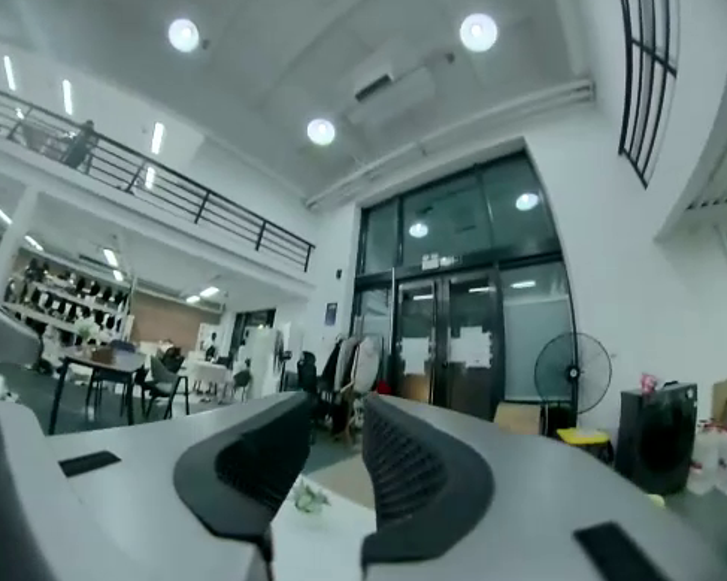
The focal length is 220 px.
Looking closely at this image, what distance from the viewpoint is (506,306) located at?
3.458 meters

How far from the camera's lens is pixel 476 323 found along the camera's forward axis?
365.9cm

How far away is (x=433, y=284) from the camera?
4.355m

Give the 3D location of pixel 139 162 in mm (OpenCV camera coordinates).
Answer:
(-4490, -2656, 2927)

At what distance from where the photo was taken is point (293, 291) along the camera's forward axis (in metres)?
5.617

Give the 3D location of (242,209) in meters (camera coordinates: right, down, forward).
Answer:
(-2.823, -1.918, 4.696)

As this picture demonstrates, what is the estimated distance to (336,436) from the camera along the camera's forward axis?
3337 mm

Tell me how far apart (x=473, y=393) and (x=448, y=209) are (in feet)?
11.834

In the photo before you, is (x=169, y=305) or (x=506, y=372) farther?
(x=169, y=305)

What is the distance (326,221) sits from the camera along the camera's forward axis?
6546mm

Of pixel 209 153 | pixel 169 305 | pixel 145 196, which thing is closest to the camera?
pixel 145 196

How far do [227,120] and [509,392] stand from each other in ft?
26.764

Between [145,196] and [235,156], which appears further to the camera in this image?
[235,156]

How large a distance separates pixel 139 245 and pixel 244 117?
4125mm

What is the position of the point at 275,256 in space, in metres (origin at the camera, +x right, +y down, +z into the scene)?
(-2.255, -0.885, 5.492)

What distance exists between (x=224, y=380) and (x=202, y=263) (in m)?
3.804

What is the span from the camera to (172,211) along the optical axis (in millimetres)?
3559

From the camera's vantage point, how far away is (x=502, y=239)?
3.782m

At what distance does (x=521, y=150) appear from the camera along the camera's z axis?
3783mm

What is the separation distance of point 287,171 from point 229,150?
1725mm

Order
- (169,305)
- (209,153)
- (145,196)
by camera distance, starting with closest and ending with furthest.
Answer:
(145,196)
(209,153)
(169,305)

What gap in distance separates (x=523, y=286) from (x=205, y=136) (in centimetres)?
742.1

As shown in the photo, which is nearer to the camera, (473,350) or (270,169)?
(473,350)
